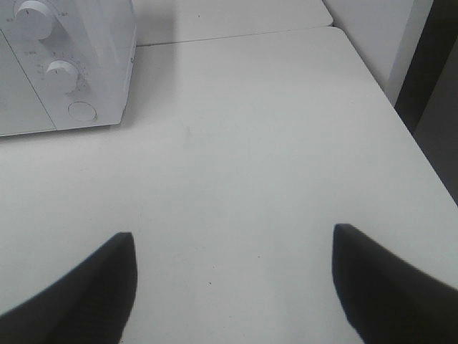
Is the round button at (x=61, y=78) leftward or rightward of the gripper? left
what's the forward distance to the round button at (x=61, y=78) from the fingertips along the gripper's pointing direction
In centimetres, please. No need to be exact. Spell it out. thirty-six centimetres
